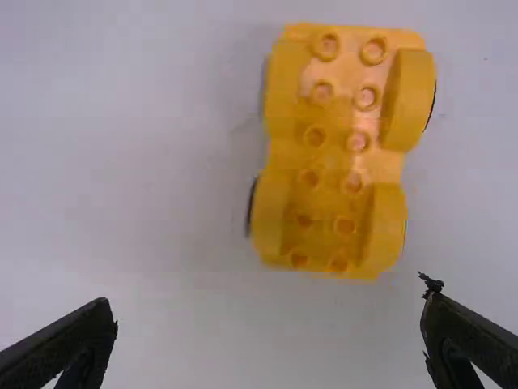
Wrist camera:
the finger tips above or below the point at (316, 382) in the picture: above
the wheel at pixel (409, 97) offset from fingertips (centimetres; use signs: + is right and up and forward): (+4.8, +5.6, +4.0)
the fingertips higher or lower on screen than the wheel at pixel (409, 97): lower
